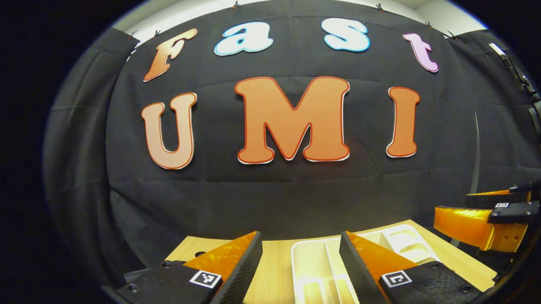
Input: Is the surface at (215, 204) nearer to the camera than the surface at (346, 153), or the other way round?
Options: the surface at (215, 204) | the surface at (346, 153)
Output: the surface at (346, 153)
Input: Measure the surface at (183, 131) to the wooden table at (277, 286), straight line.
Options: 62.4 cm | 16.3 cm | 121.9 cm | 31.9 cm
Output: 62.4 cm
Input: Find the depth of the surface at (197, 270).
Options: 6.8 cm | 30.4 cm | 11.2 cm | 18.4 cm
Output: 6.8 cm
